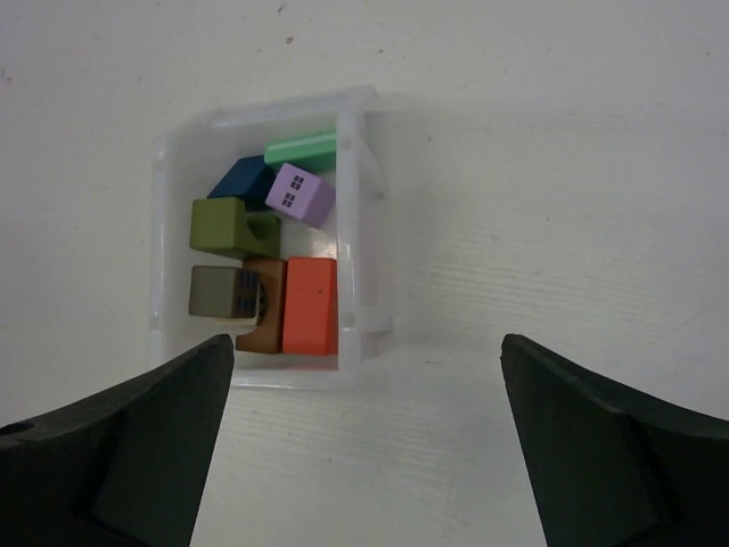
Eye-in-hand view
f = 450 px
Prompt: Is the olive-green block at pixel (223,230) narrow enough for the fingers, given they open to 7.6 cm? Reply YES or NO.
Response: YES

Prompt: Taking the purple cube at pixel (300,194) as the starting point, is the red-orange block at pixel (310,310) up or down in the frame?
Response: Down

Prompt: Relative to the red-orange block at pixel (310,310), how far left/right, up/down and forward/back is the olive-green block at pixel (223,230), using the camera's directions? In cm, please. A rough figure will do.
Response: Left 5 cm, up 5 cm, back 0 cm

Prompt: The olive-green block at pixel (223,230) won't move. To reach it, does the brownish block at pixel (264,341) go up or down in the image?
Response: Up

